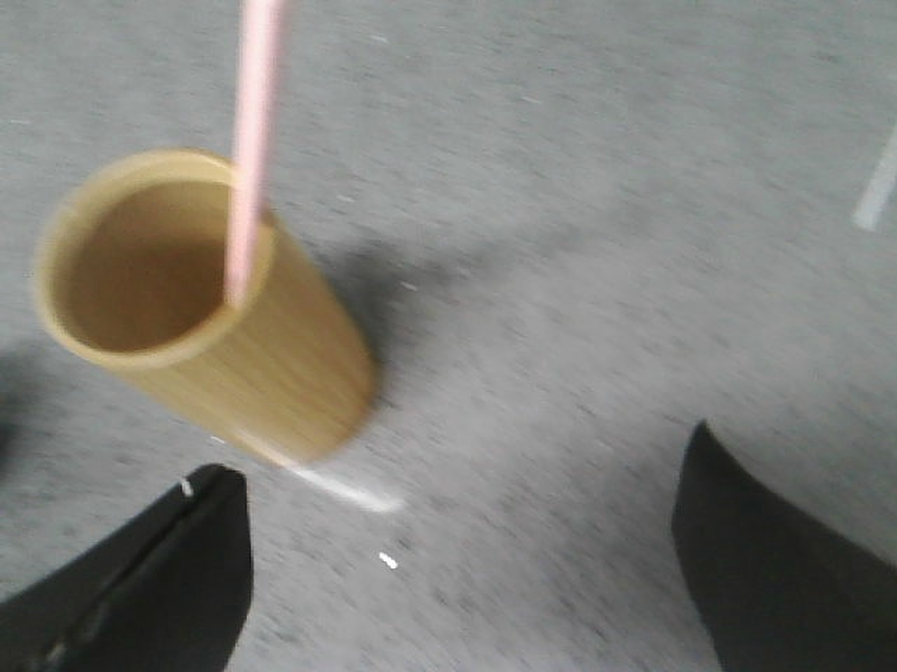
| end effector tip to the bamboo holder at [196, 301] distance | 215 mm |
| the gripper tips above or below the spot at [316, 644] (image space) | above |
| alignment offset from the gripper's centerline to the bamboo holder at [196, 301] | left: 110 mm, down: 26 mm |
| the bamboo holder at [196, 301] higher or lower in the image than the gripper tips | higher |
